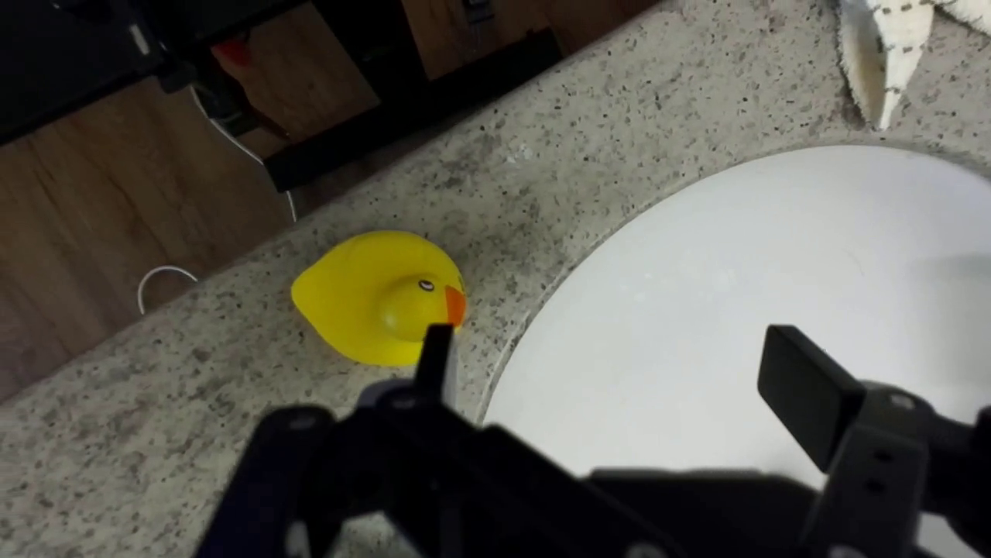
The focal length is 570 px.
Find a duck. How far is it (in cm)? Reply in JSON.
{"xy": [380, 289], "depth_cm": 29.1}
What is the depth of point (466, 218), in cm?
33.1
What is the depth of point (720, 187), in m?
0.34
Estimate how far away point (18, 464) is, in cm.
31.6
